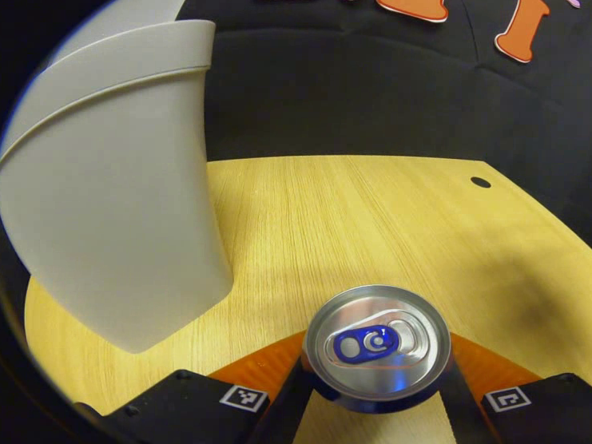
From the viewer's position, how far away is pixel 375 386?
87 millimetres

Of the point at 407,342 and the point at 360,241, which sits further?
the point at 360,241

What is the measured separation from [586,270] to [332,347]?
53.1cm

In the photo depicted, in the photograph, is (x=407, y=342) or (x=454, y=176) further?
(x=454, y=176)

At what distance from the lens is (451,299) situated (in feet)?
0.834

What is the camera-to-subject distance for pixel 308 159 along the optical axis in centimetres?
58.5

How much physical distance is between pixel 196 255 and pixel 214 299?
0.073 metres

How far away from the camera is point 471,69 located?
1.280ft

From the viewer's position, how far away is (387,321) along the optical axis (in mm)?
107

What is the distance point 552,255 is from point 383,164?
443 mm

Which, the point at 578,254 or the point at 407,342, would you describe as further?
the point at 578,254

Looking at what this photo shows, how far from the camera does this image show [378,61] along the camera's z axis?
404 mm

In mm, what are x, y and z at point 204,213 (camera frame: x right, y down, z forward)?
(-87, -9, 232)

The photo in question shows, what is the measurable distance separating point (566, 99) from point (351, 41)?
782mm

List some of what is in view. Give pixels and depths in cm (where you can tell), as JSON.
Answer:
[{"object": "pop can", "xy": [377, 346], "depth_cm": 9.8}, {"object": "worktop", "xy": [356, 220], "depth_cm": 39.7}, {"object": "bin", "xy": [109, 196]}]

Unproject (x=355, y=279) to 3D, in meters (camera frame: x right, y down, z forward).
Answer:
(0.070, 0.080, 0.300)

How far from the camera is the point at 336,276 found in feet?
1.006

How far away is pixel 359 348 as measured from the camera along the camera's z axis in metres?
0.100
